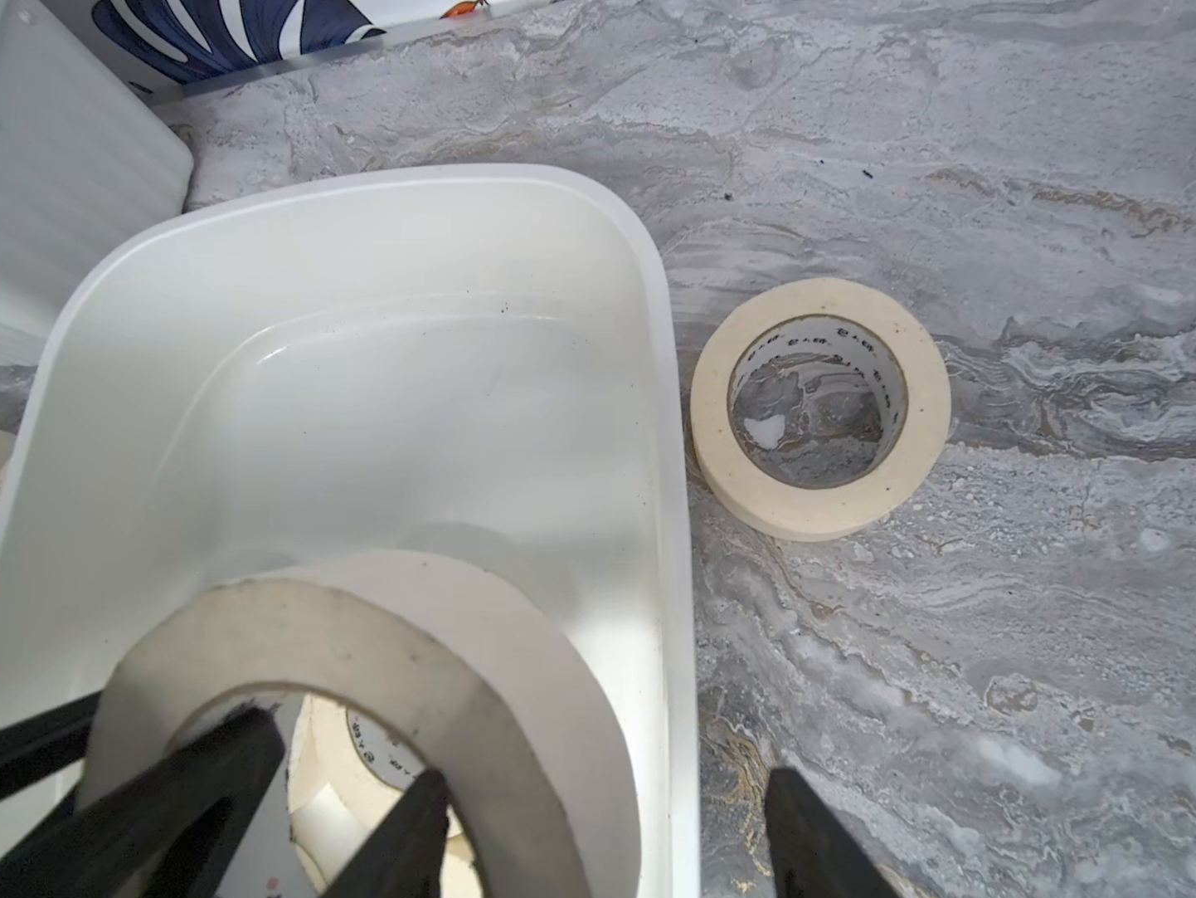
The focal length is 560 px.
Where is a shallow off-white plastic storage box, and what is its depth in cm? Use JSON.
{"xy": [348, 364], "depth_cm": 35.6}
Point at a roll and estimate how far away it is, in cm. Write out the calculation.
Pixel: (824, 316)
Endpoints: (700, 466), (936, 348)
Size in pixels = sqrt((936 - 700)^2 + (466 - 348)^2) = 264 px
Physical size: about 12.2 cm
Distance from the camera = focal length * physical size / size in pixels = 560 * 12.2 / 264 = 25.9 cm
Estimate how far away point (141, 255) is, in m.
0.322
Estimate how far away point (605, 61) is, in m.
0.379
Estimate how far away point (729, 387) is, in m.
0.276
